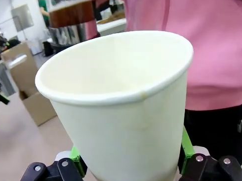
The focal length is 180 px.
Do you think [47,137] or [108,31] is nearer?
[47,137]

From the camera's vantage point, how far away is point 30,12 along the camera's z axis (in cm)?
510.6

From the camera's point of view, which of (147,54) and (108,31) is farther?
(108,31)

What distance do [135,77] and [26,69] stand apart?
47.5 centimetres

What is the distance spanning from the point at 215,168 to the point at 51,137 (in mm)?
413

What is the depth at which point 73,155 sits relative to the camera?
108 mm

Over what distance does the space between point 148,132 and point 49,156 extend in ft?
1.20

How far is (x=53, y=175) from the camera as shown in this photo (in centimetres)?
9.0

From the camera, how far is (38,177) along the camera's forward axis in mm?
82

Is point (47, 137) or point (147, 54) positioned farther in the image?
point (47, 137)

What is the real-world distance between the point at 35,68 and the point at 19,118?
183mm

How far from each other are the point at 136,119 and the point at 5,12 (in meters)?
6.38

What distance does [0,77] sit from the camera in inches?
69.36

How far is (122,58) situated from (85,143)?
0.07 metres

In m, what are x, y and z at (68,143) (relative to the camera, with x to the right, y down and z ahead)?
(-0.122, 0.123, 0.393)

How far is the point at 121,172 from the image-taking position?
0.282 feet

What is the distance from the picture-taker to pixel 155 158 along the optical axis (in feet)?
0.27

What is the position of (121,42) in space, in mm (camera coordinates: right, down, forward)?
(0, -33, 122)

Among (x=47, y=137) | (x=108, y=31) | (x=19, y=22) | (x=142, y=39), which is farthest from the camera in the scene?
(x=19, y=22)

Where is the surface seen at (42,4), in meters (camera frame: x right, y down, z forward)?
(-1.777, -1.945, 3.511)

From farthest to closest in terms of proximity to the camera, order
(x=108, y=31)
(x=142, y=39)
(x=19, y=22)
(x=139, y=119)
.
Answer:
(x=19, y=22) → (x=108, y=31) → (x=142, y=39) → (x=139, y=119)

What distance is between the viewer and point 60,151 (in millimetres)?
375

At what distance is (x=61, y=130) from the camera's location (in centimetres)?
43.9
